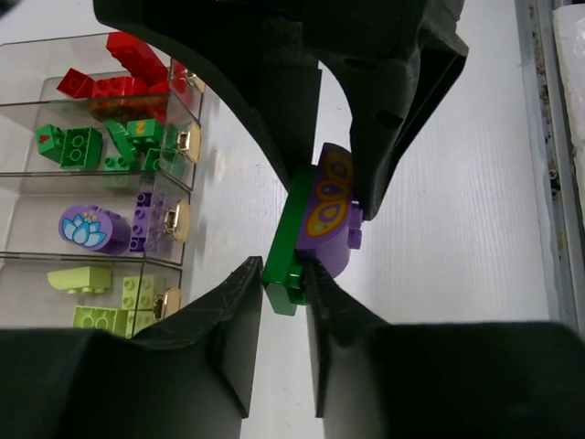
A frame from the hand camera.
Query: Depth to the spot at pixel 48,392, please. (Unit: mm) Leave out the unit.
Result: 31
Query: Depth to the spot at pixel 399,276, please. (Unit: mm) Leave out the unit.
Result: 320
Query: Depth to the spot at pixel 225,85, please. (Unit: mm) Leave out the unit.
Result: 120
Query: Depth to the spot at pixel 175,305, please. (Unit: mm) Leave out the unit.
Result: 319
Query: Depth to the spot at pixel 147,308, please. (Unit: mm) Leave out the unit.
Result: 303
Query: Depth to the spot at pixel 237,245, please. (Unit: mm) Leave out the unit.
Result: 356
